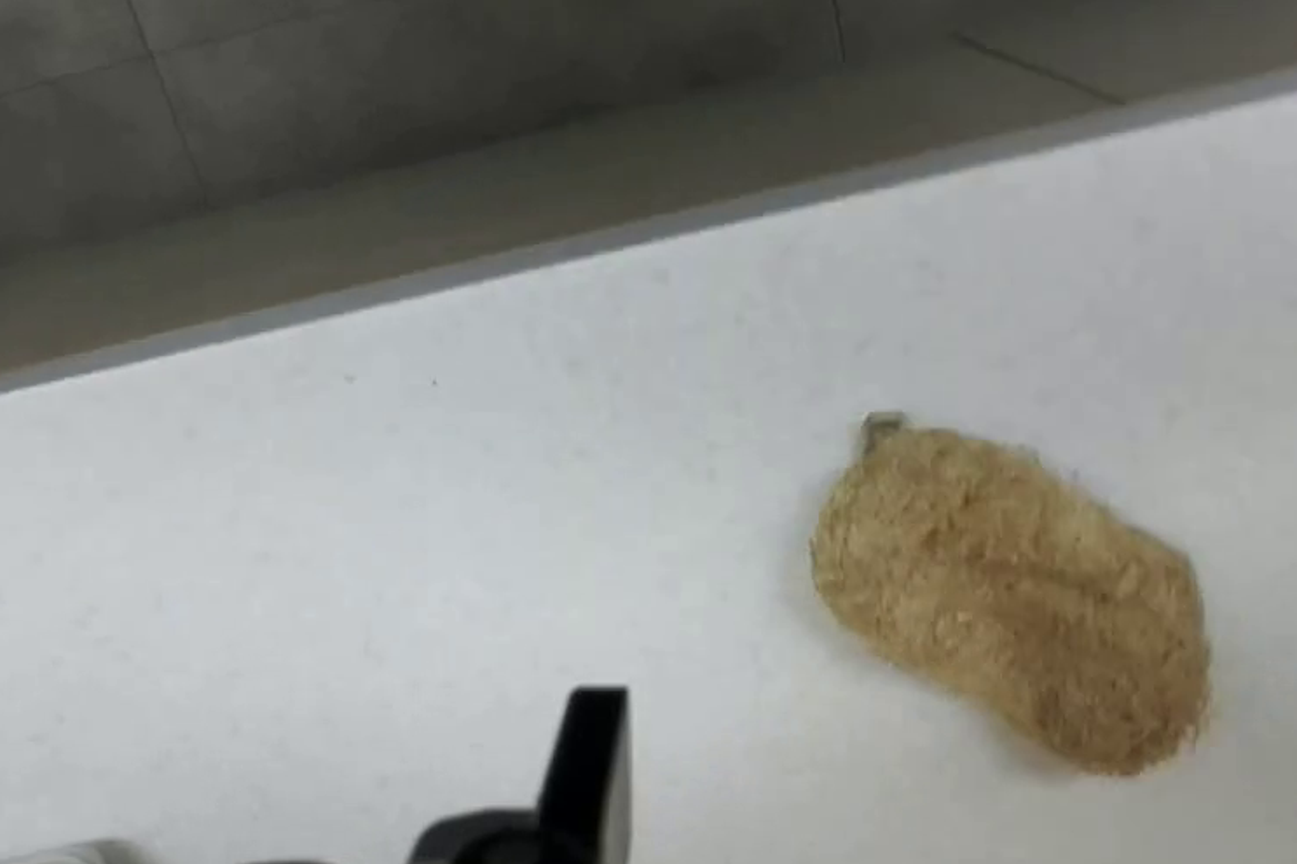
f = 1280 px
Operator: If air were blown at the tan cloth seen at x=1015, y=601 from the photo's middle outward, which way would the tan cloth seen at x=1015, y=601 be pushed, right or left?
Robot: Right.
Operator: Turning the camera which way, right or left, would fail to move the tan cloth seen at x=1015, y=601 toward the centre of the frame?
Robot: Left.
